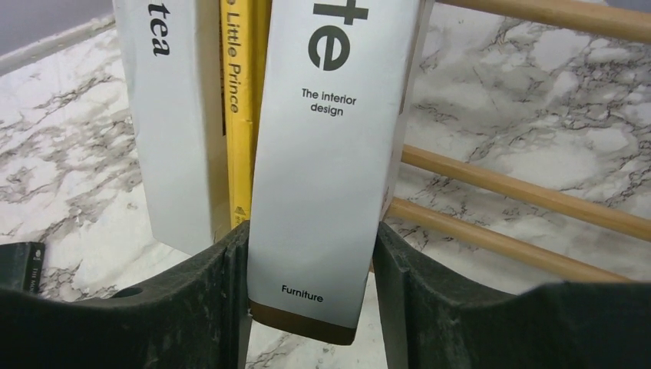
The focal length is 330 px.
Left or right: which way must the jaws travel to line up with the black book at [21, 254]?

left

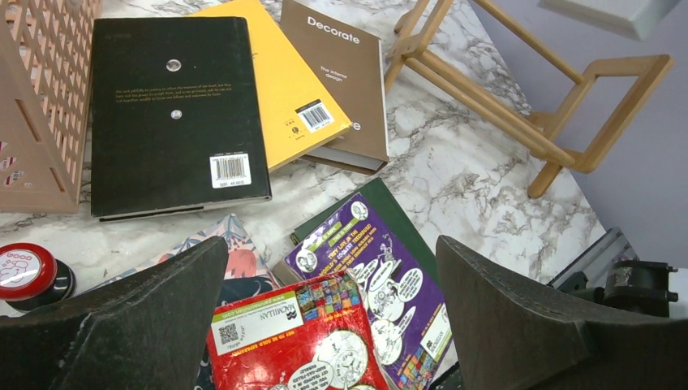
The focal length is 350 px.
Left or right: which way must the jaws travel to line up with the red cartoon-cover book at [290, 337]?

left

